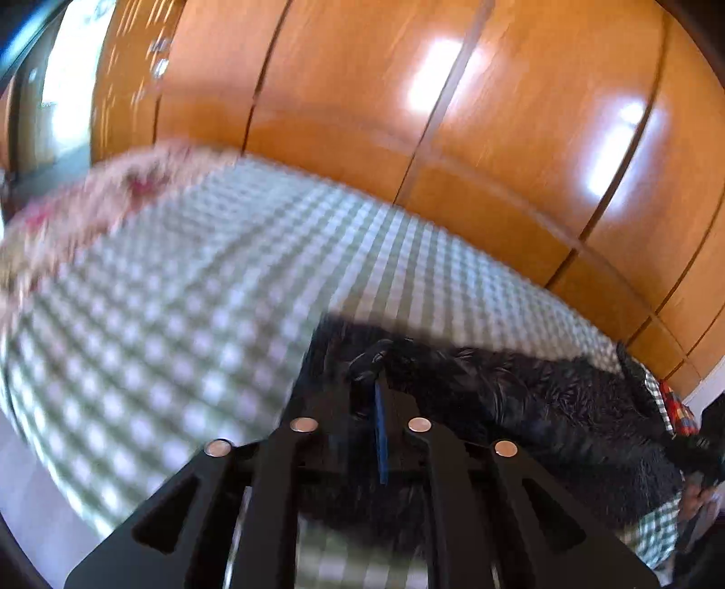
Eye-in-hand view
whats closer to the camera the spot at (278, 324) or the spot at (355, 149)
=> The spot at (278, 324).
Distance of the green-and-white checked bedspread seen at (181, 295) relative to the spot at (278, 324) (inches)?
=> ~3.6 inches.
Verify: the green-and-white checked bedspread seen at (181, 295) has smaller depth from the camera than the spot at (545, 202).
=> Yes.
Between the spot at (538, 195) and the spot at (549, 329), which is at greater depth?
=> The spot at (538, 195).
